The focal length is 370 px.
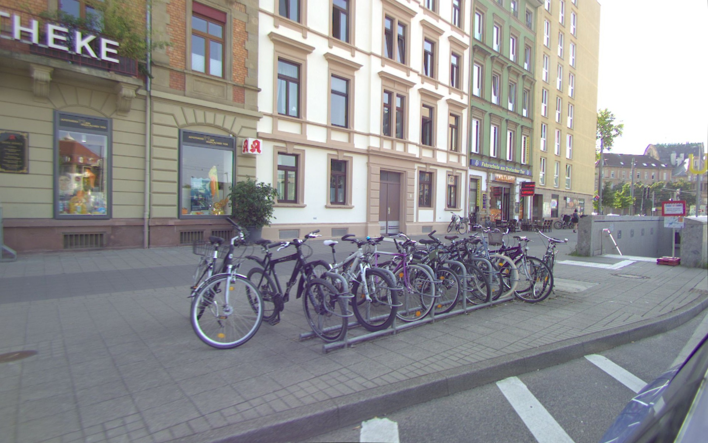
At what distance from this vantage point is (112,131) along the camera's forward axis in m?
10.4

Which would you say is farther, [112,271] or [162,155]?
[162,155]

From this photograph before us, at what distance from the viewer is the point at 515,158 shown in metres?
26.7

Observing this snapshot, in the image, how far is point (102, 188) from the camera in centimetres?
1094

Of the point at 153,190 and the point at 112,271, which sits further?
the point at 153,190

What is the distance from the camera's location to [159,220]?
11064mm

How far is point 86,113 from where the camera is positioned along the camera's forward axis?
32.6 ft

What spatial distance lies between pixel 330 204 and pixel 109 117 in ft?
27.1

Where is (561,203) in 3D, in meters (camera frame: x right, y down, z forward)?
(18.82, -1.21, 32.43)

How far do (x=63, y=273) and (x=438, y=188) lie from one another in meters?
17.4

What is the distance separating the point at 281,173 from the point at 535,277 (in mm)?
10765

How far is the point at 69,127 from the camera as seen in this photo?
968 cm

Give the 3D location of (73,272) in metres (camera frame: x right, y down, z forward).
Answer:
(-5.43, 1.05, 7.21)

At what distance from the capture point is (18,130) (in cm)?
905

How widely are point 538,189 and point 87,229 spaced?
97.1 feet

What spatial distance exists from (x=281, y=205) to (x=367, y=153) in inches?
198

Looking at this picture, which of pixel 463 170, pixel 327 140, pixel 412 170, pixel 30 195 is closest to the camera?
pixel 30 195

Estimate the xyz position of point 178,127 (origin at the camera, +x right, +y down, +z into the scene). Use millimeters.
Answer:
(-5380, -2707, 11531)

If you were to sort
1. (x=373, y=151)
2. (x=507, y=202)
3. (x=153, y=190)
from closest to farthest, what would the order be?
(x=153, y=190) → (x=373, y=151) → (x=507, y=202)

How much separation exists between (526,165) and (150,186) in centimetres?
2585

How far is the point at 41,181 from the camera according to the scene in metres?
9.40

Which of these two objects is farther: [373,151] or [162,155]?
[373,151]

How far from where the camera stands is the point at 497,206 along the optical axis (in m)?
26.2
